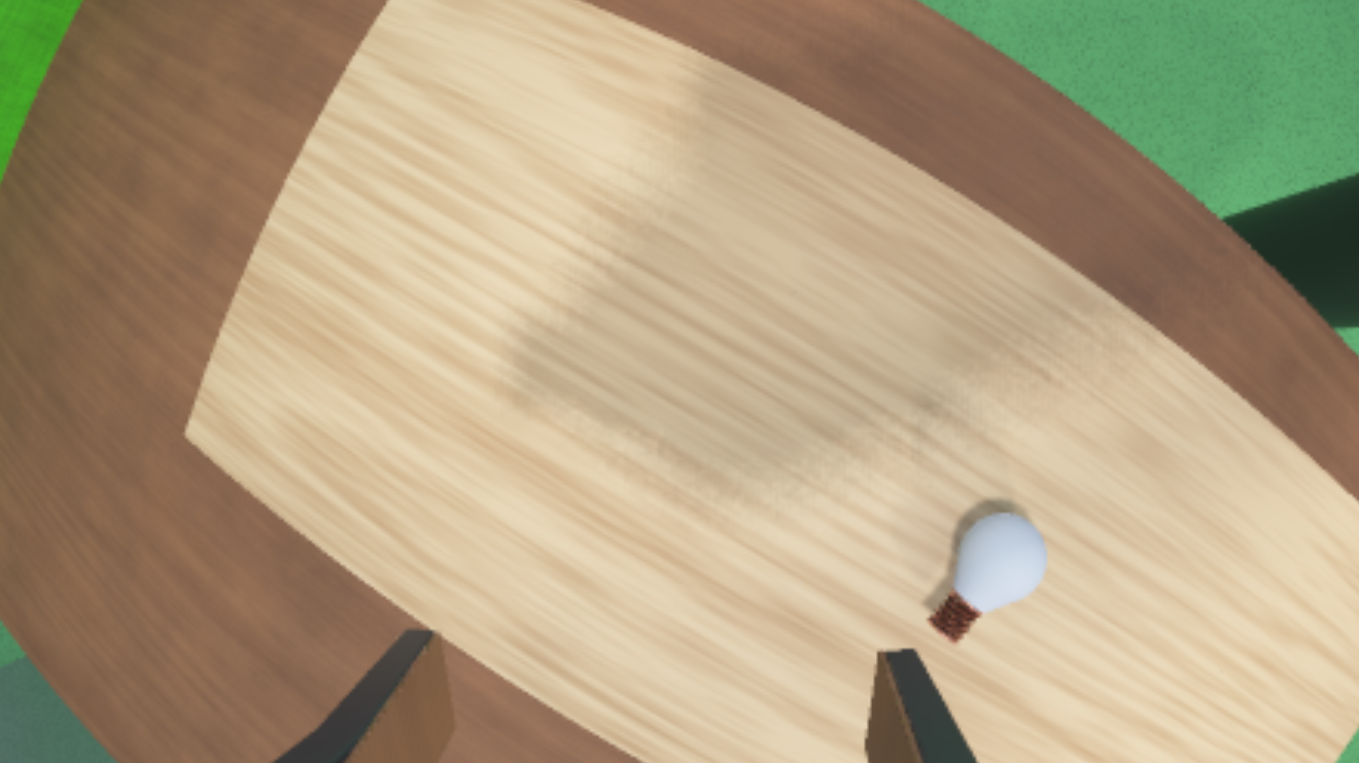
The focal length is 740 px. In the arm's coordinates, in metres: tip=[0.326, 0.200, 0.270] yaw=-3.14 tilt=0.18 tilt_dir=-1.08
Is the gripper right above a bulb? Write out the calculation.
Bulb: at (989, 573)
Where the gripper would land: (740, 494)
Gap right in the image: about 0.097 m
Gap up in the image: about -0.020 m
Image right, in the arm's axes = (cos(yaw), sin(yaw)) = (cos(-3.14), sin(-3.14)) = (-1.000, -0.002)
Image up, in the arm's axes = (-sin(yaw), cos(yaw)) = (0.002, -1.000)
Move = gap right * image right + gap up * image up = 0.097 * (-1.000, -0.002) + (-0.020) * (0.002, -1.000) = (-0.097, 0.020) m
Goal = tip + move = (0.326, 0.200) + (-0.097, 0.020) = (0.229, 0.220) m
Length of the move = sqrt((-0.097)^2 + 0.020^2) = 0.099 m
Lined up (within 0.02 m)? 0.099 >= 0.02, so no
